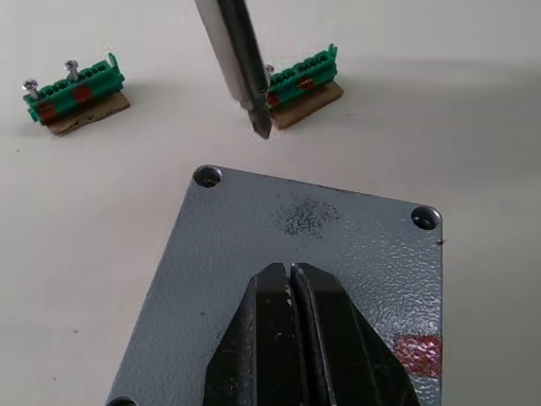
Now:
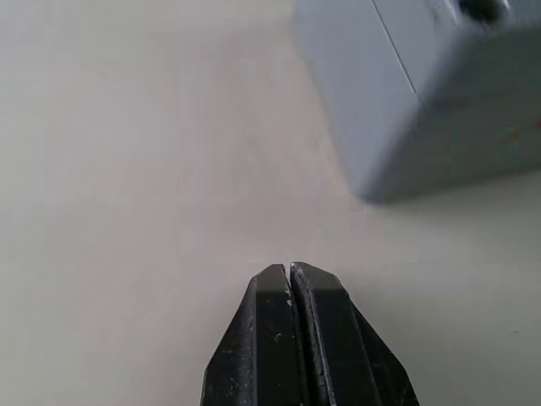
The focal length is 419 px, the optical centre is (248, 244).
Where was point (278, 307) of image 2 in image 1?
on the gripper
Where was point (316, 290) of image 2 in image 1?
on the gripper
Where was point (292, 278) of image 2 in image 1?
on the gripper
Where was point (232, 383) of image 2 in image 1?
on the gripper
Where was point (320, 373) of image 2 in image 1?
on the gripper
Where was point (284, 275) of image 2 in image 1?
on the gripper
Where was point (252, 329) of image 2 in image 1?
on the gripper
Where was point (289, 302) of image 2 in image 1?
on the gripper
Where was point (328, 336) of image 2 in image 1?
on the gripper
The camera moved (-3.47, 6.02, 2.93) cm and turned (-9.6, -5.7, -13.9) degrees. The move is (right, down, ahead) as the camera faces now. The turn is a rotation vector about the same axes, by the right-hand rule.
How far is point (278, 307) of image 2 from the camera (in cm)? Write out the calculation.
Match in image 1: it moves with the camera, so can't triangulate
Estimated depth ≈ 7.2 cm
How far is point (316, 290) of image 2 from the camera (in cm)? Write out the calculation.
Match in image 1: it moves with the camera, so can't triangulate
Estimated depth ≈ 7.5 cm
